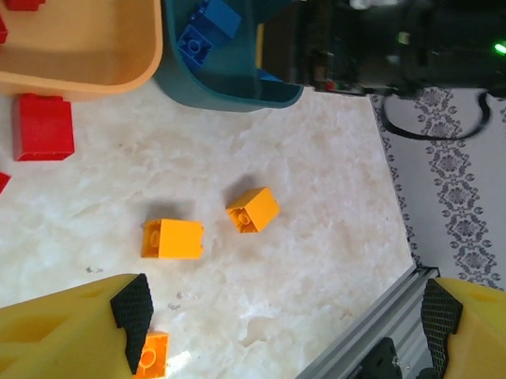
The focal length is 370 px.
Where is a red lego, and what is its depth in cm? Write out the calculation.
Pixel: (42, 128)
Edge pixels: (43, 96), (43, 160)
Apparent size = 160 − 96 = 64 px
Real size ≈ 4.7 cm
Depth = focal length × real size / apparent size = 370 × 4.7 / 64 = 27.2 cm
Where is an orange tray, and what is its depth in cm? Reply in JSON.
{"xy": [103, 44], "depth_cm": 31.8}
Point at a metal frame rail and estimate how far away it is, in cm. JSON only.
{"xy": [354, 341], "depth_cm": 49.2}
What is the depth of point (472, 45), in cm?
20.1
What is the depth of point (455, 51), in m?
0.207
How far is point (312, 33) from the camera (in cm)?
24.7
